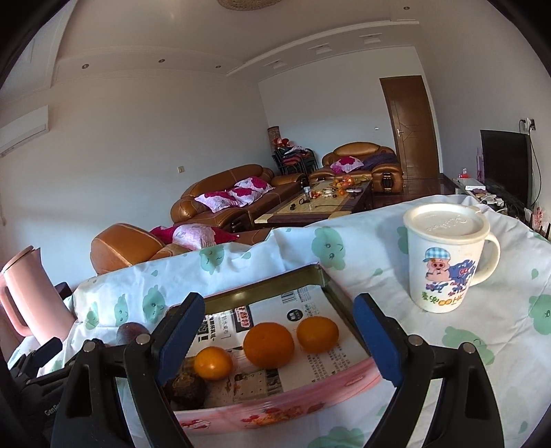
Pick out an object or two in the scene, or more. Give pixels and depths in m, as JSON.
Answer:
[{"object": "oranges", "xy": [269, 345], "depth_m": 0.165}, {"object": "dark brown fruit", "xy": [184, 389], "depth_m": 0.139}, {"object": "lidded cartoon mug", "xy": [444, 258], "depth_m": 0.141}]

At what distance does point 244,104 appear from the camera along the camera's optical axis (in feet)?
11.983

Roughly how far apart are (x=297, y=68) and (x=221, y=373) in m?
4.953

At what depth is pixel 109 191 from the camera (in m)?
1.779

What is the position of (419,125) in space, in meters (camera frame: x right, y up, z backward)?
(2.690, 2.127, -2.921)

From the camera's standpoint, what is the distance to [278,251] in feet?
0.950

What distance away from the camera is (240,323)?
0.790 ft

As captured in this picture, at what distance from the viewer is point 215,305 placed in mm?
244

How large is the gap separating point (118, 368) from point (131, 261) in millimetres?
1204

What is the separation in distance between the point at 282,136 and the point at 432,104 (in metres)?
3.297

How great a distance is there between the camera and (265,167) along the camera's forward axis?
4.041 m

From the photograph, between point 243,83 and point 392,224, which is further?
point 243,83

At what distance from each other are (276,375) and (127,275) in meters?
0.327

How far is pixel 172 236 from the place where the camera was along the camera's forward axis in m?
1.357

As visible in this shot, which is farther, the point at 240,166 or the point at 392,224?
the point at 240,166

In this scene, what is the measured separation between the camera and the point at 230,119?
3.364 m

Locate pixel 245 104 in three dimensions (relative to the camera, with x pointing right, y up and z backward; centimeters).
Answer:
(-65.8, 269.9, -367.0)

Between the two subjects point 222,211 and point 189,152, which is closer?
point 222,211
